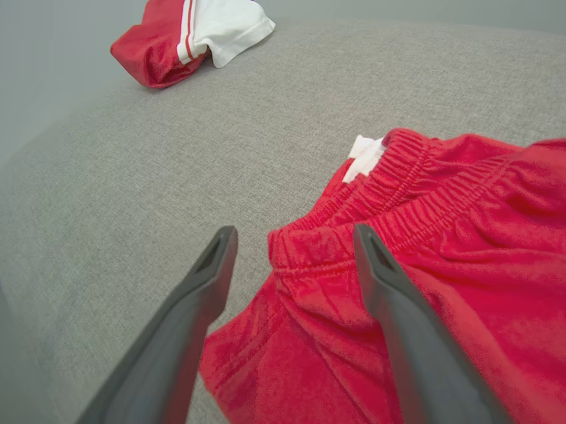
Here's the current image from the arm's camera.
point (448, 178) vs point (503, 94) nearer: point (448, 178)
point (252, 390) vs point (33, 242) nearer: point (252, 390)
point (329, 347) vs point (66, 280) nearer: point (329, 347)
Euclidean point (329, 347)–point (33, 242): 0.266 m
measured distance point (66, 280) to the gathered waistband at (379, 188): 0.219 m
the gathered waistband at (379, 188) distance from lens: 0.127 m
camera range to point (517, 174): 0.103 m
